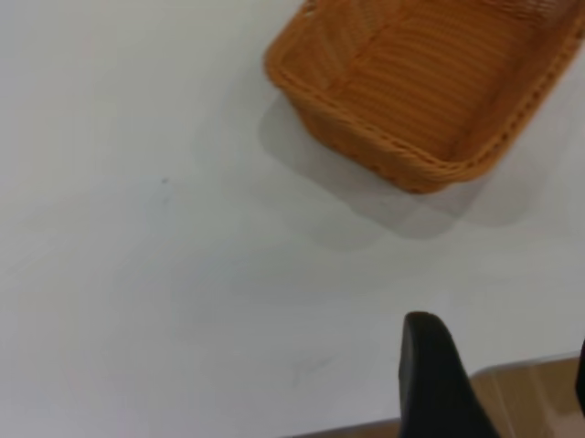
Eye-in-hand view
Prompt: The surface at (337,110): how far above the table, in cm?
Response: 9.4 cm

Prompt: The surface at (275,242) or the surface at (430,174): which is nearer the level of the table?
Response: the surface at (275,242)

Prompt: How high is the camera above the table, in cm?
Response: 42.7 cm

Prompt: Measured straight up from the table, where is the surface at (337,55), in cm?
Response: 3.4 cm

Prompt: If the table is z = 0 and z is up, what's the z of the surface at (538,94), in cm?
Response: 9.8 cm

